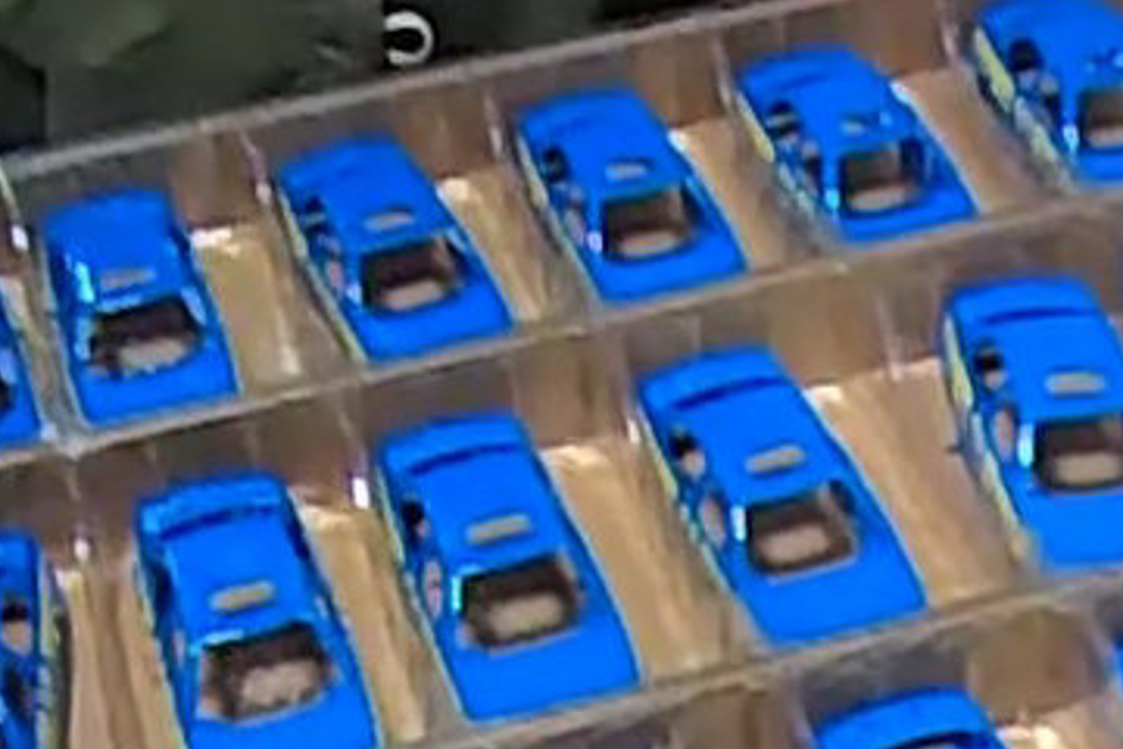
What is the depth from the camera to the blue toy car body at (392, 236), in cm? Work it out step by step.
Opposite edges: (327, 145), (441, 349)
Actual span across the line of sight: about 7.7 cm
Span in the image = sqrt((441 - 327)^2 + (349 - 145)^2) = 234 px
Focal length: about 2360 px
Distance from the camera = focal length * actual span / span in the image = 2360 * 7.7 / 234 = 77.7 cm
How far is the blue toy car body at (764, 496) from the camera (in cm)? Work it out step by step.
Opposite edges: (680, 362), (855, 632)
Actual span across the line of sight: about 9.0 cm
Span in the image = sqrt((855 - 680)^2 + (632 - 362)^2) = 322 px
Distance from the camera = focal length * actual span / span in the image = 2360 * 9.0 / 322 = 66.0 cm
